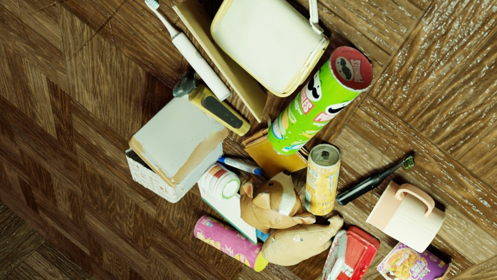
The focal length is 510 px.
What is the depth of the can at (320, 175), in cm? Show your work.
Opposite edges: (325, 143), (318, 215)
True span across the view ~ 13.5 cm
Span in the image = sqrt((325 - 318)**2 + (215 - 143)**2) = 72 px
Depth = focal length * true span / span in the image = 510 * 13.5 / 72 = 95.6 cm
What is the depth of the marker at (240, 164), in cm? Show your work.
Opposite edges: (219, 157), (262, 173)
True span across the view ~ 9.8 cm
Span in the image = sqrt((262 - 219)**2 + (173 - 157)**2) = 46 px
Depth = focal length * true span / span in the image = 510 * 9.8 / 46 = 108.7 cm
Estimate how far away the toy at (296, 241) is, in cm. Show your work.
Opposite edges: (261, 247), (341, 227)
True span across the view ~ 17.8 cm
Span in the image = sqrt((341 - 261)**2 + (247 - 227)**2) = 82 px
Depth = focal length * true span / span in the image = 510 * 17.8 / 82 = 110.7 cm
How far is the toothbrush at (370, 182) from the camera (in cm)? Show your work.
Opposite edges: (336, 202), (414, 158)
True span across the view ~ 15.5 cm
Span in the image = sqrt((414 - 336)**2 + (202 - 158)**2) = 90 px
Depth = focal length * true span / span in the image = 510 * 15.5 / 90 = 87.8 cm
